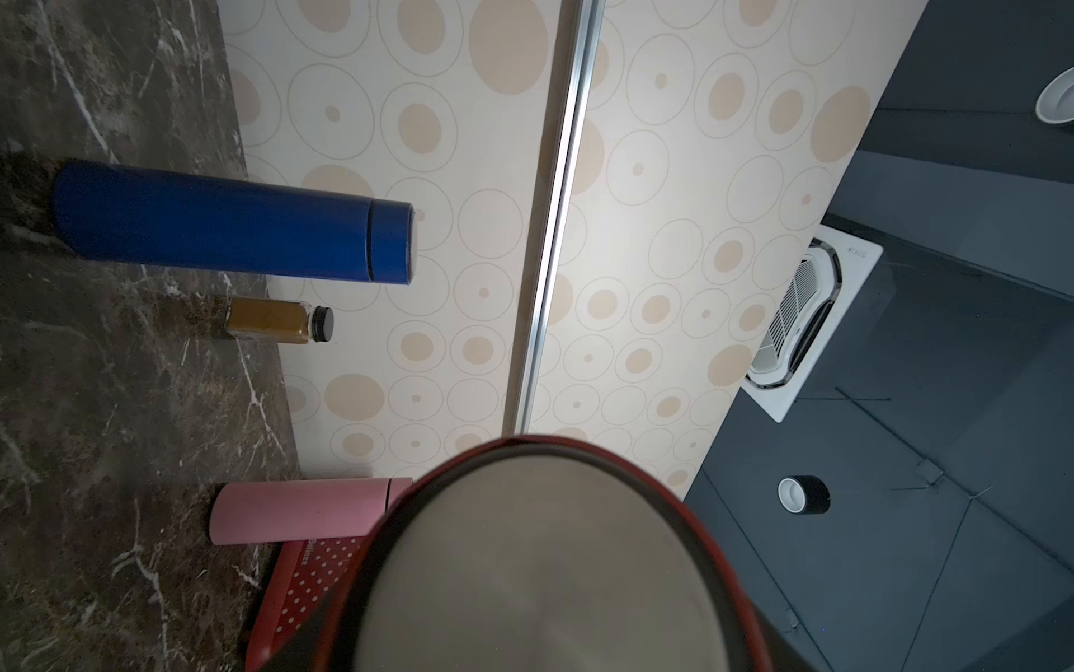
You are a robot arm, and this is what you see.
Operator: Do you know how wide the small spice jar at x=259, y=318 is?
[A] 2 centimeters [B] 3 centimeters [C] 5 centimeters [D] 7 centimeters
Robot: C
